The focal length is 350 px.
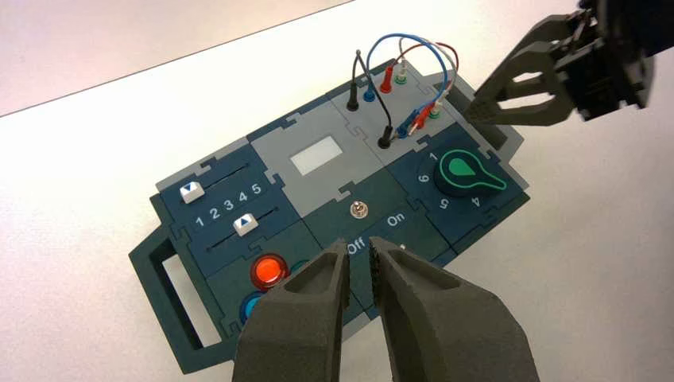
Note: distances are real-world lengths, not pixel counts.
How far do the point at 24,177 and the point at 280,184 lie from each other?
0.893 feet

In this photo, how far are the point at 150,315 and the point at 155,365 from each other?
0.042 m

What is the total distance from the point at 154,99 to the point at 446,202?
1.137ft

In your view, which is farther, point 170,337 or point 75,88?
point 75,88

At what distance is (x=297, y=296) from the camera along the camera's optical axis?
85 mm

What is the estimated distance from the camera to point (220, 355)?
0.903 feet

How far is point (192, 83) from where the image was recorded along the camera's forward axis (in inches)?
16.22

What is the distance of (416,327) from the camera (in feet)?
0.269

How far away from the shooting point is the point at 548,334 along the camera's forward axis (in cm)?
31.2

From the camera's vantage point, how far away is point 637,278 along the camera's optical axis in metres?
0.338

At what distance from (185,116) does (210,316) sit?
228mm

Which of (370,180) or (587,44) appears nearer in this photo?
(587,44)

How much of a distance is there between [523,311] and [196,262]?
30.2cm

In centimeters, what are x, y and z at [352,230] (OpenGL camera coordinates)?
(1.5, -3.5, -31.9)

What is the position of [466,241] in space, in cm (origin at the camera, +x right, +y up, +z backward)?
(11.9, -4.5, -31.5)

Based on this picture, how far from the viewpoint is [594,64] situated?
0.618 ft

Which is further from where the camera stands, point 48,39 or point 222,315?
point 48,39

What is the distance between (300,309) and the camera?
0.079 m

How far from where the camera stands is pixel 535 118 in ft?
0.793

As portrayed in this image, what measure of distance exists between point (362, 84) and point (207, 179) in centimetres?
19.6

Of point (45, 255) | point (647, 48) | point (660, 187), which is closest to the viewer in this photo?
point (647, 48)

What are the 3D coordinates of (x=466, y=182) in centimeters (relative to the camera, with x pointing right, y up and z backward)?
(12.0, 0.9, -31.8)

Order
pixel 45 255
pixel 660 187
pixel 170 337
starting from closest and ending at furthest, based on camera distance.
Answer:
pixel 170 337, pixel 45 255, pixel 660 187
